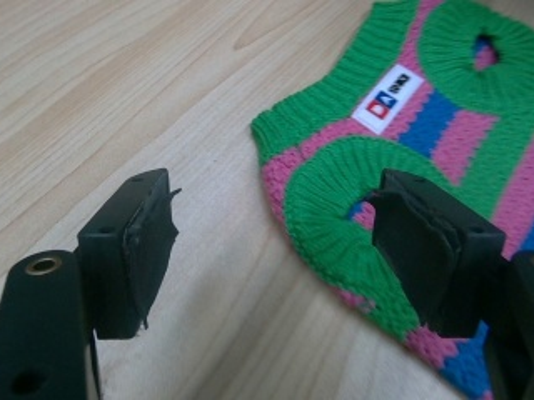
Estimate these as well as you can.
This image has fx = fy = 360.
What is the distance between the camera and the white label seen at (x=379, y=107)? Write numbers in words. -> Fifteen centimetres
I'm wondering whether the white label seen at (x=379, y=107) is less wide than 3 centimetres. -> Yes
Please determine how far apart the white label seen at (x=379, y=107) and the green ribbed armhole seen at (x=316, y=107) are. Write numbers in words. -> Three centimetres
